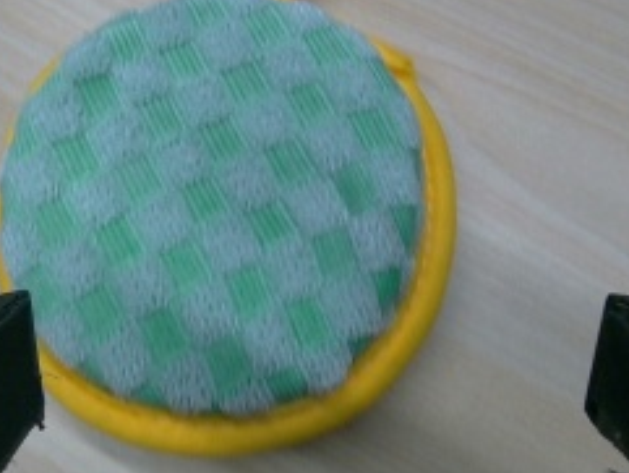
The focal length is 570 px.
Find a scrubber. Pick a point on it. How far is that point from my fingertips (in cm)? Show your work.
Where the fingertips would meet: pixel (307, 307), depth ≈ 11.2 cm
Scrubber: pixel (228, 207), depth ≈ 12.9 cm
Ahead = object depth - fingertip depth = 12.9 - 11.2 = 1.7 cm
Right of the fingertips ≈ -1.7 cm
Down from the fingertips ≈ -2.1 cm
Straight-line distance = √(ahead² + right² + down²) = √(1.7² + (-1.7)² + (-2.1)²) = 3.2 cm
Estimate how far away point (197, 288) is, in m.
0.126
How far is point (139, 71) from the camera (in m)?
0.137
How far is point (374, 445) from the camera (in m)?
0.146
